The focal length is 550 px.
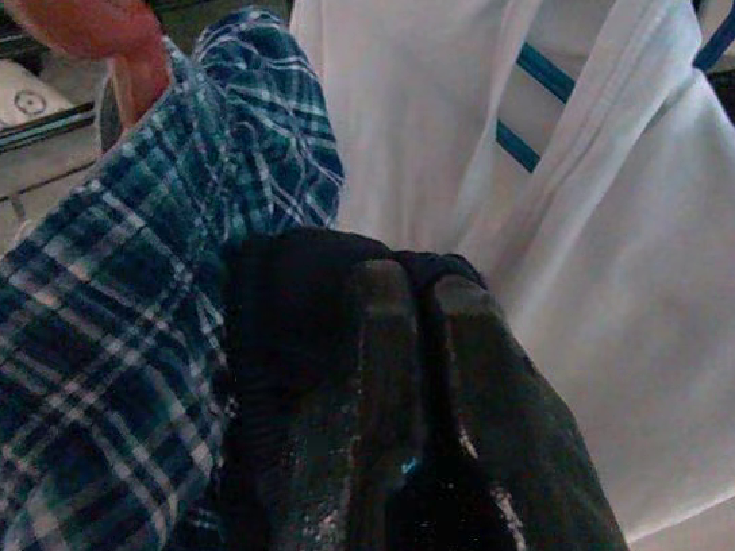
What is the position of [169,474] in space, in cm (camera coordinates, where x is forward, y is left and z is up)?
(9.1, 3.2, -3.2)

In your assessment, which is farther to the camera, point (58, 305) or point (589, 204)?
point (589, 204)

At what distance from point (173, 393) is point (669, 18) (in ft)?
0.671

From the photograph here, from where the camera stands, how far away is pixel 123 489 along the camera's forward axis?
8.5 cm

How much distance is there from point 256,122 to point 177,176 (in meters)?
0.047

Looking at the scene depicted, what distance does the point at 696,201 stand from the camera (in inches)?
8.42

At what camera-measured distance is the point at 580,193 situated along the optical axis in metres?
0.225

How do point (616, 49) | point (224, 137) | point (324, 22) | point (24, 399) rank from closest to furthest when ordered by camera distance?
point (24, 399), point (224, 137), point (616, 49), point (324, 22)

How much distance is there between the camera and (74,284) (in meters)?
0.084

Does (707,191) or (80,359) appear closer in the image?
(80,359)

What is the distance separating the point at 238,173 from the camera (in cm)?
12.5

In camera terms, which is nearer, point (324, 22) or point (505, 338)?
point (505, 338)

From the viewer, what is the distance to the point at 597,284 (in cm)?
24.2

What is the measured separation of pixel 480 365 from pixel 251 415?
47 mm

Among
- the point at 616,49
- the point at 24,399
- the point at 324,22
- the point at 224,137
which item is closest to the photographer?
the point at 24,399

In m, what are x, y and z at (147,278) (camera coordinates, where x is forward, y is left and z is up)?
(0.094, 0.037, -0.001)

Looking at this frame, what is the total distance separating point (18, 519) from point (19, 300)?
31mm

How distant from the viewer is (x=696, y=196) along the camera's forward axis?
0.700 feet

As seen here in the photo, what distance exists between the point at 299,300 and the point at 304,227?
0.024 m

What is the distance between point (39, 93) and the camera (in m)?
1.103

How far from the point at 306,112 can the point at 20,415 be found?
0.123 meters

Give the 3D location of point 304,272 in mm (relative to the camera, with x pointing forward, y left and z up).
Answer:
(108, 12, 1)

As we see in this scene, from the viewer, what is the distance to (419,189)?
335mm
